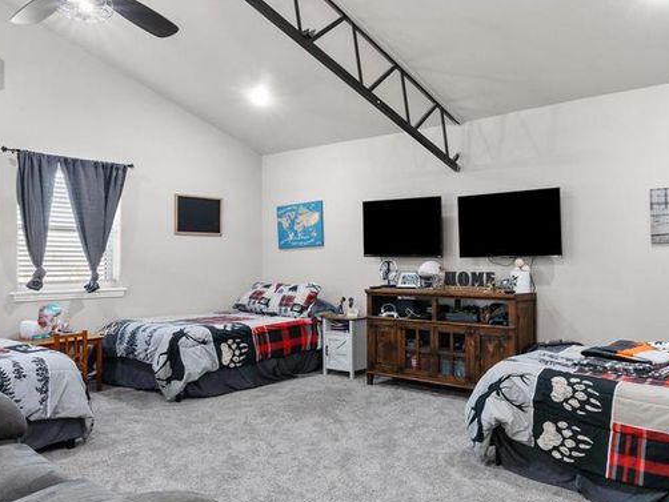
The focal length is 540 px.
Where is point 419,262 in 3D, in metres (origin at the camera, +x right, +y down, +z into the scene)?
(0.87, 0.13, 5.40)

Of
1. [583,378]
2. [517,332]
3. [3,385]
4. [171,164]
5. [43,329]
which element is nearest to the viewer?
[583,378]

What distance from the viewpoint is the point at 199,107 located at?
250 inches

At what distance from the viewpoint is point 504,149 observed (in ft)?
15.7

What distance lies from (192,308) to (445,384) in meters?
3.21

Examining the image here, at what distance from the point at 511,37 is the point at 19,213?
14.8ft

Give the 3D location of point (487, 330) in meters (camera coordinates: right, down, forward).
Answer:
(1.28, 0.67, 4.33)

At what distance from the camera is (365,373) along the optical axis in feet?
17.7

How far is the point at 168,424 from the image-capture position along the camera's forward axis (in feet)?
13.4

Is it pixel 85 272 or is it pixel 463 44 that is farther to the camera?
pixel 85 272

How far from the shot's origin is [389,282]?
17.8 feet

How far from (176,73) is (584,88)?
3.88 meters

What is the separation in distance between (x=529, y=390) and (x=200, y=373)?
9.60 ft

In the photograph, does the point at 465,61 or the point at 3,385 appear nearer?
the point at 3,385

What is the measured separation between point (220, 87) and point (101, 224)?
179 centimetres

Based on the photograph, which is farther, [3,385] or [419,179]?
[419,179]

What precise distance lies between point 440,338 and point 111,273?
3497 mm

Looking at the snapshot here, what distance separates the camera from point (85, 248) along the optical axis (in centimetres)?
564

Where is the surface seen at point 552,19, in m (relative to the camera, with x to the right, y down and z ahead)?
(1.45, -1.53, 3.53)

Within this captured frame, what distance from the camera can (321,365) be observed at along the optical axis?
19.2 feet

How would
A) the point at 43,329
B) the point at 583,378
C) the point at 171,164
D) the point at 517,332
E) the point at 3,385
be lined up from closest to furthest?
the point at 583,378, the point at 3,385, the point at 517,332, the point at 43,329, the point at 171,164

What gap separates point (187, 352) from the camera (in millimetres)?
4706

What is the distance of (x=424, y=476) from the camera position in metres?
2.86
